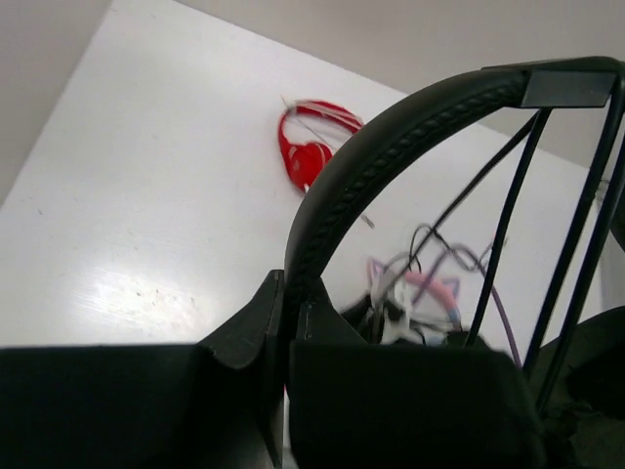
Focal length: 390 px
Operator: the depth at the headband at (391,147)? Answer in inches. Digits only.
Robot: 4.0
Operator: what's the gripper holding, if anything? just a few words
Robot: nothing that can be seen
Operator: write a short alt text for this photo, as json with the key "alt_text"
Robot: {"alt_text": "a black gripper over a white table with red headphones and a pink headset with cat ears"}
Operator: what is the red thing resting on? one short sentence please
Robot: the red headphones are on the white table.
